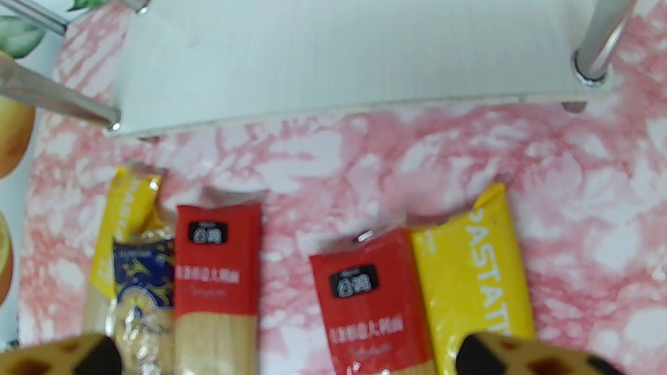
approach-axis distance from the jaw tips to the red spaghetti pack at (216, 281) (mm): 202
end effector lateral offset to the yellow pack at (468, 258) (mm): right by 126
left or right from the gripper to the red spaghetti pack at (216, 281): left
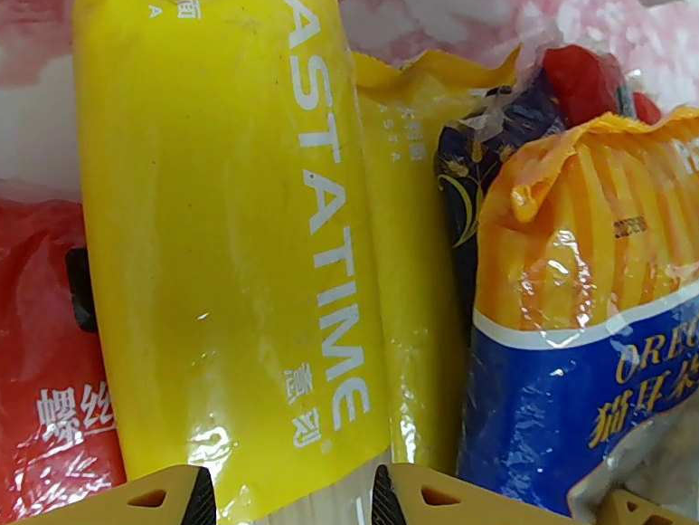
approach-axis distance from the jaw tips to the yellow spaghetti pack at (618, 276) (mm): 46
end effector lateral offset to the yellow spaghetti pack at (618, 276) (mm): right by 89
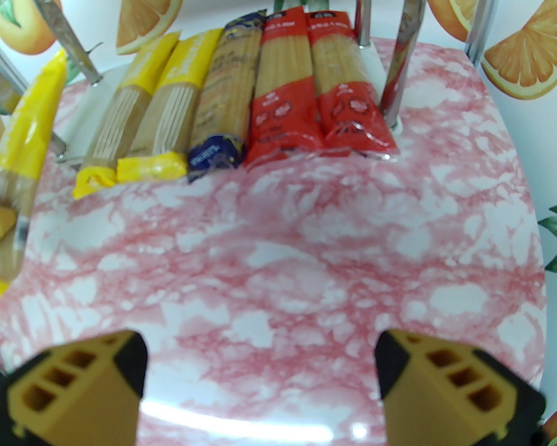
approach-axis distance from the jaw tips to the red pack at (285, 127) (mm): 199
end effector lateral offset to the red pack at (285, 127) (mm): right by 19
